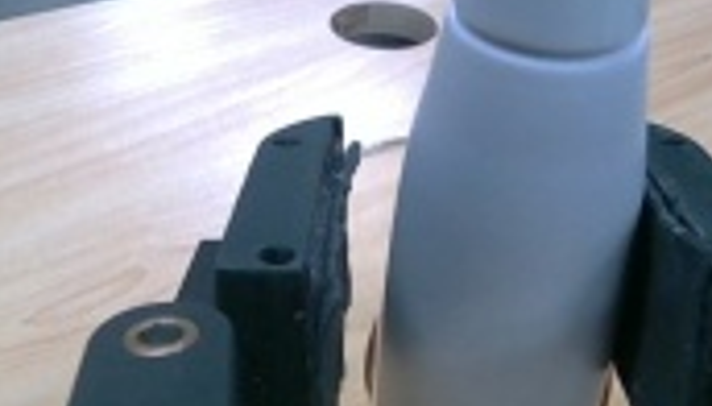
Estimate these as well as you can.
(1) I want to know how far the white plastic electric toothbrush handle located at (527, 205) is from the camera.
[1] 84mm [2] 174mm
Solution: [1] 84mm
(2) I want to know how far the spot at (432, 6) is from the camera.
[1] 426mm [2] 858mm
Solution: [1] 426mm
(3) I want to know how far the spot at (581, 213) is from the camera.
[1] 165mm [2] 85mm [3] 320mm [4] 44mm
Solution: [2] 85mm
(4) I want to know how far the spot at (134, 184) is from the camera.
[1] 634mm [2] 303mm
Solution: [2] 303mm
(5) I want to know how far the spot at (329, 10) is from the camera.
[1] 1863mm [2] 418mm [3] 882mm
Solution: [2] 418mm
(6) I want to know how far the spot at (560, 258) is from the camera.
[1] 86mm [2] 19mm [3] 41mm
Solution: [1] 86mm
